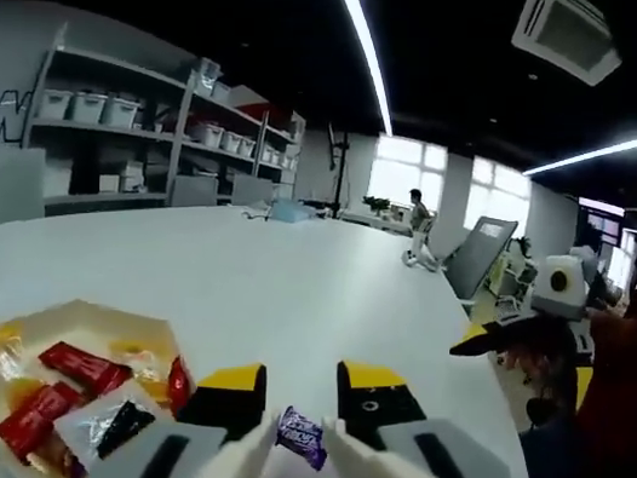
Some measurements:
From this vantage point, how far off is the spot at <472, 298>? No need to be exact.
~76 cm
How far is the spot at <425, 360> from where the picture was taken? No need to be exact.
~28 cm
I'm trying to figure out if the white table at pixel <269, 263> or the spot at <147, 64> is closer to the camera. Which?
the white table at pixel <269, 263>
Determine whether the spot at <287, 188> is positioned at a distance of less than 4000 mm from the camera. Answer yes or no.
no
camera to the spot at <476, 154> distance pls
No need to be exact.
~487 cm
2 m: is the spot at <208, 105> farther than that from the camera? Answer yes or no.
yes
